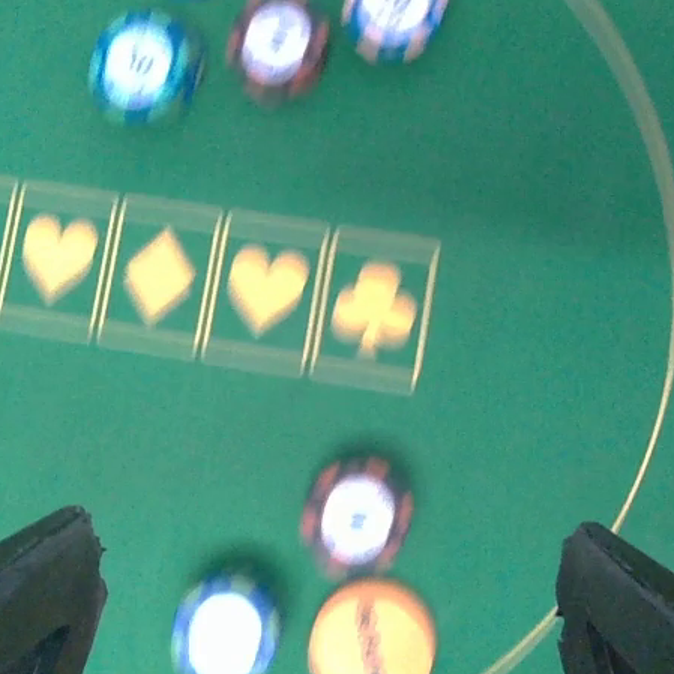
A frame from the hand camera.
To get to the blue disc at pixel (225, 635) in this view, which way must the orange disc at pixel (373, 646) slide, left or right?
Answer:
left
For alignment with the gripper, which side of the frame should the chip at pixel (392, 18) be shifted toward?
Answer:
left
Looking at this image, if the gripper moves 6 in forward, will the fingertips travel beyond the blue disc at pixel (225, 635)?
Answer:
yep
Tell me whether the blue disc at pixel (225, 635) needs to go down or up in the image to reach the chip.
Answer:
up
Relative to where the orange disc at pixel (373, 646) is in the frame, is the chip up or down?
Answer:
up
